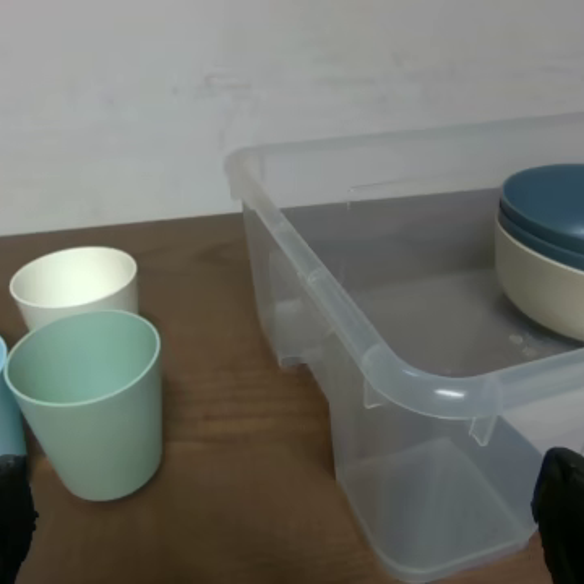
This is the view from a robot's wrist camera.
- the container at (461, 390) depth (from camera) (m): 0.163
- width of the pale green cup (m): 0.068
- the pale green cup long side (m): 0.100
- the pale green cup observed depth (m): 0.310
